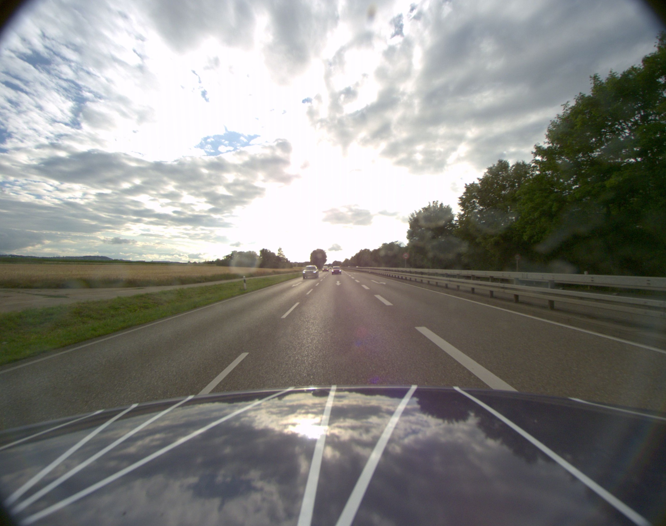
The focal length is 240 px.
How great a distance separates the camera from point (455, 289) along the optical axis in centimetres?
1387

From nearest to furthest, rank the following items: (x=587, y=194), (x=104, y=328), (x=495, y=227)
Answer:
(x=104, y=328)
(x=587, y=194)
(x=495, y=227)

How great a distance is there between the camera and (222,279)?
29103 mm

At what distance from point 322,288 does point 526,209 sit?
16.4 m

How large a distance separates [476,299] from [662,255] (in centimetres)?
1445

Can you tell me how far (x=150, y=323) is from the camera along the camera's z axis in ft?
24.8

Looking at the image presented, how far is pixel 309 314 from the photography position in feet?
27.0

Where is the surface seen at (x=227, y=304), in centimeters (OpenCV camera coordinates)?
(-491, 194, 1102)

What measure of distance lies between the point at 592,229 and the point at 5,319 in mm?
31154

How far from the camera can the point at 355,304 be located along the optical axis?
9904 mm

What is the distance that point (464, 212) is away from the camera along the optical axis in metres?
29.7

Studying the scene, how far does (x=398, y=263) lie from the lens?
7111 centimetres

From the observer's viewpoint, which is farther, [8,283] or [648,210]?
[8,283]

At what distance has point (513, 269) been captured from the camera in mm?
25325

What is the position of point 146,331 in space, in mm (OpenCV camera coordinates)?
(-5185, 1920, 6621)

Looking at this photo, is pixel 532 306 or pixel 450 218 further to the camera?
pixel 450 218

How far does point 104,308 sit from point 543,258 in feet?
101

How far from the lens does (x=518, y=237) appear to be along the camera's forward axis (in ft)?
70.4

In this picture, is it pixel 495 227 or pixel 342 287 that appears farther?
pixel 495 227

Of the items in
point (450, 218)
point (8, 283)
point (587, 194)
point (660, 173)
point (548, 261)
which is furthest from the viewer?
point (450, 218)

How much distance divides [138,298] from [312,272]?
779 inches

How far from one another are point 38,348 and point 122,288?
15492mm

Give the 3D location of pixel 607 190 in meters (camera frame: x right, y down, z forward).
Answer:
(15.44, -4.07, 13.37)
